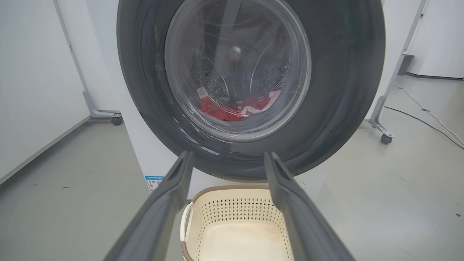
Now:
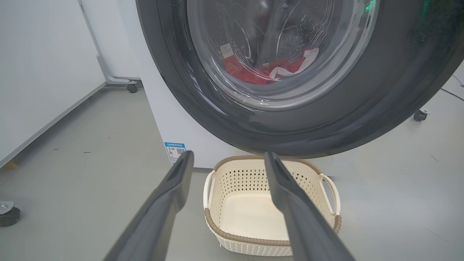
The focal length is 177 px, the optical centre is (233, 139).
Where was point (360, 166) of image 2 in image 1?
[335, 190]
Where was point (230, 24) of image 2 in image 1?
[204, 70]
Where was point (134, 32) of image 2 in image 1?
[118, 78]
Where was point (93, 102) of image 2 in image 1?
[75, 135]
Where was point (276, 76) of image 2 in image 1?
[246, 113]
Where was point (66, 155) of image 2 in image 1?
[43, 191]
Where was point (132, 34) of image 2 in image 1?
[115, 80]
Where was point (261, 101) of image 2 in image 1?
[234, 134]
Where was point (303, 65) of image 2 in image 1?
[269, 104]
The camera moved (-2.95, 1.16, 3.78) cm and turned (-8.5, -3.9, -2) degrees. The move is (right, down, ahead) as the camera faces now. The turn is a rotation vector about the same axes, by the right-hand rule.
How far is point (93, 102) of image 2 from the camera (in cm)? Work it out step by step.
Match in image 1: (75, 135)
Lens distortion: too large to triangulate
Depth ≈ 105.4 cm
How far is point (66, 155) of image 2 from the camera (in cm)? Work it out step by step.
Match in image 1: (43, 191)
Lens distortion: too large to triangulate
Depth ≈ 70.7 cm
